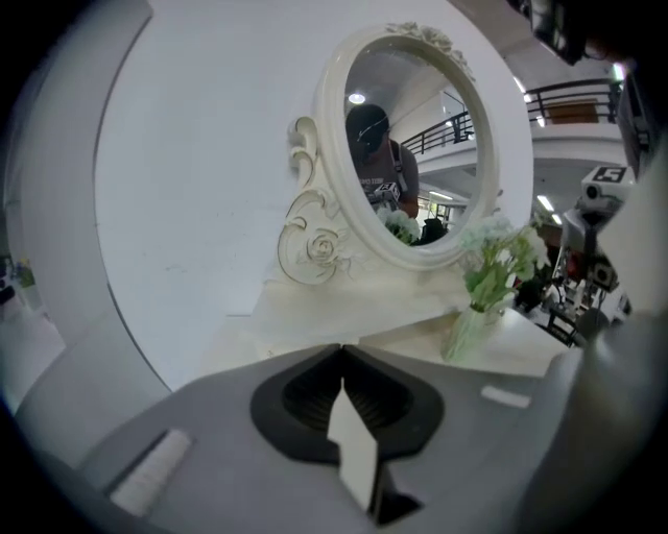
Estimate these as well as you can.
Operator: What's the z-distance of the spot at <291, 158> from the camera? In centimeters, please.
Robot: 23.3 centimeters
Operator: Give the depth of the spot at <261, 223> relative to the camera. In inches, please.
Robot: 10.4 inches
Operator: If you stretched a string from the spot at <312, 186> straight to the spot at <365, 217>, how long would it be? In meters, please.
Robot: 0.110 meters
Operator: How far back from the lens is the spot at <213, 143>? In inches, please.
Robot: 8.0 inches
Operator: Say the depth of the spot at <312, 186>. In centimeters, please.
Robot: 25.3 centimeters
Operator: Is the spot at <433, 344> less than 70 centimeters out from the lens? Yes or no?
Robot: yes
